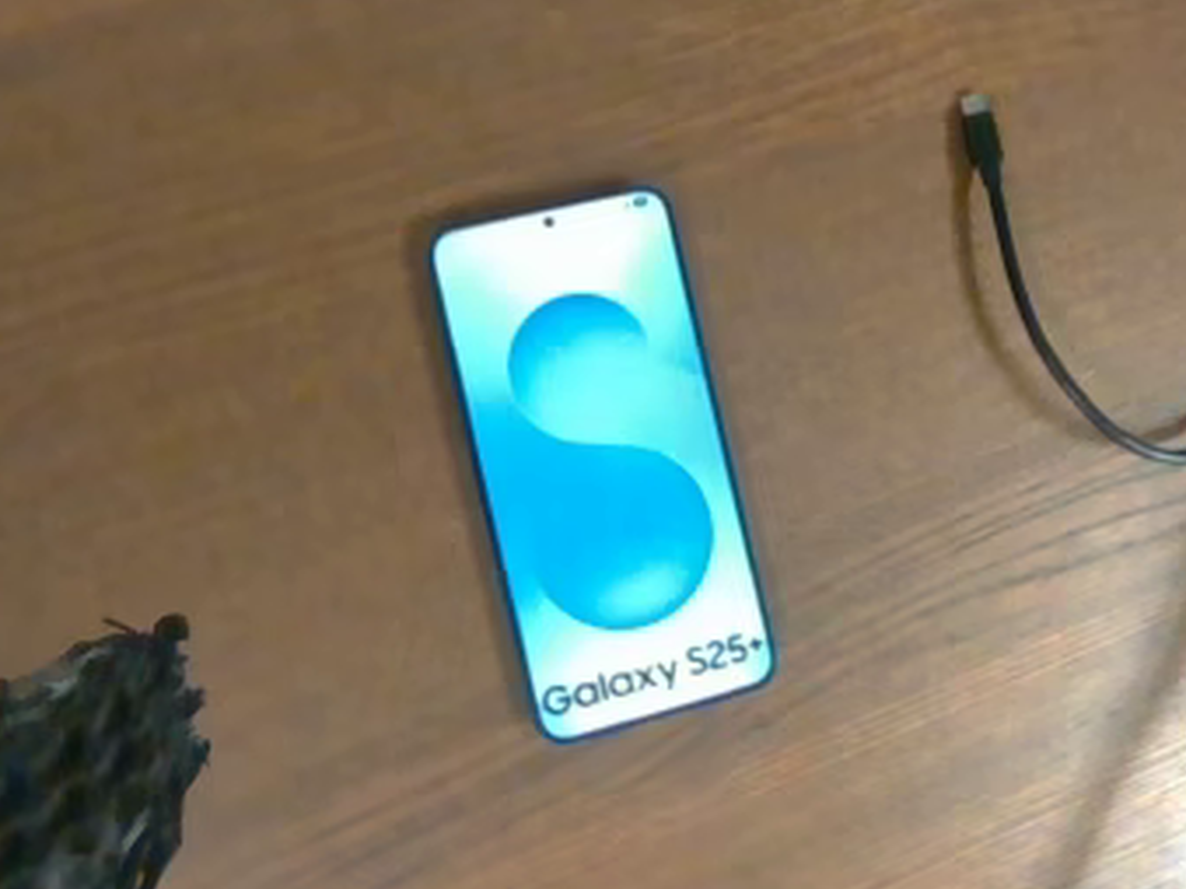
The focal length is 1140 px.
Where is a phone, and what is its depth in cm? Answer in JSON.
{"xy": [572, 323], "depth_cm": 34.5}
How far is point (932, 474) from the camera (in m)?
0.372
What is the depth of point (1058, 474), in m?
0.380
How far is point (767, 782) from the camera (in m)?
0.355
